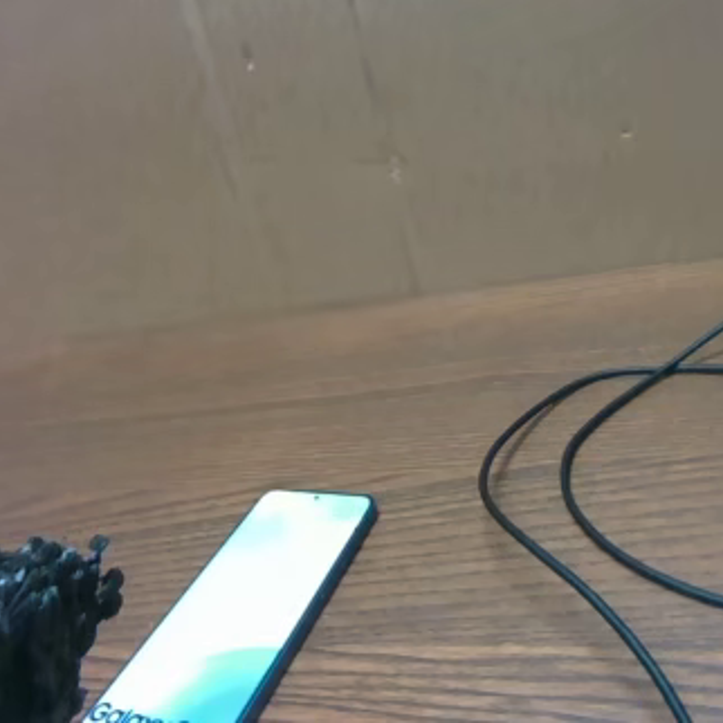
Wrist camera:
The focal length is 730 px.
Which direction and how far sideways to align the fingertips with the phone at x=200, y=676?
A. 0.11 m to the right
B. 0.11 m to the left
B
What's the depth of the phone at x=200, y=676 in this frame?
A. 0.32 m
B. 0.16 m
A
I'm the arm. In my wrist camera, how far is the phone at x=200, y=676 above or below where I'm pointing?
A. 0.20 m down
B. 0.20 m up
A
